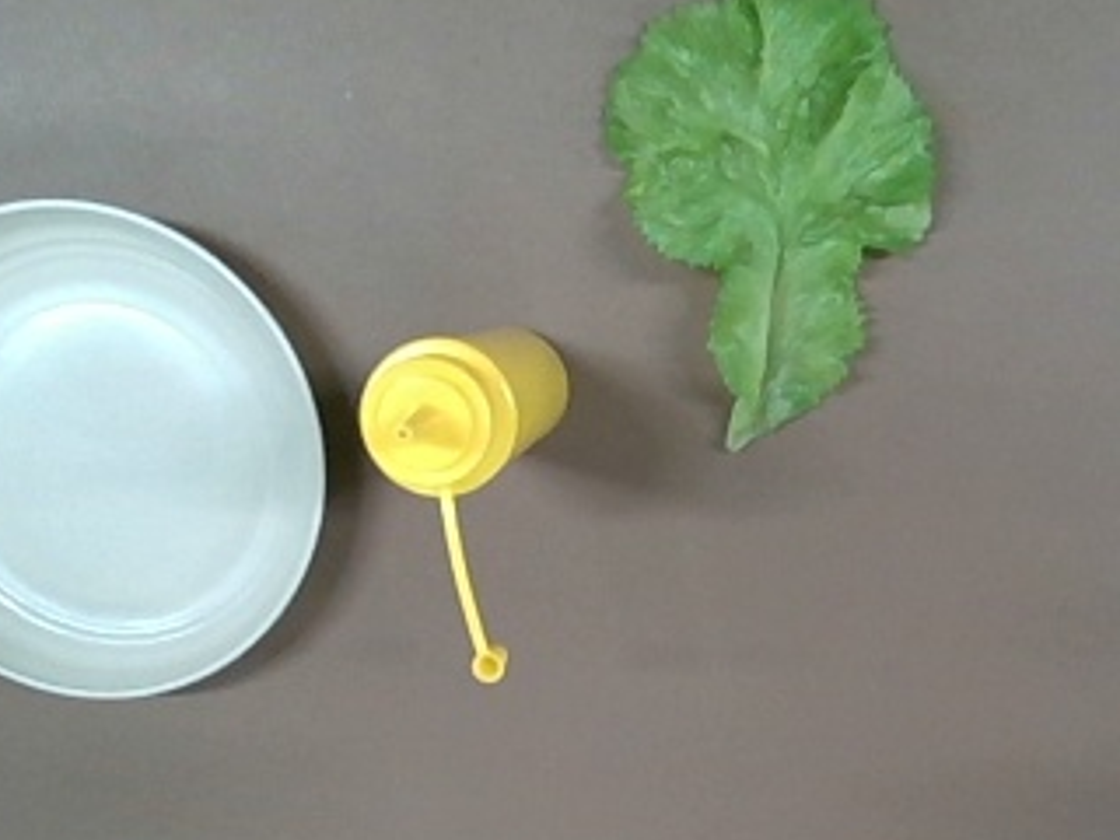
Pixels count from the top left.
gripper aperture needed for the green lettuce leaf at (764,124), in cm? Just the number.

10.7

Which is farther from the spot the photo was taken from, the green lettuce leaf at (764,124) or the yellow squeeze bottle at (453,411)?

green lettuce leaf

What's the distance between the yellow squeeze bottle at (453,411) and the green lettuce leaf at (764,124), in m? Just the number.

0.188

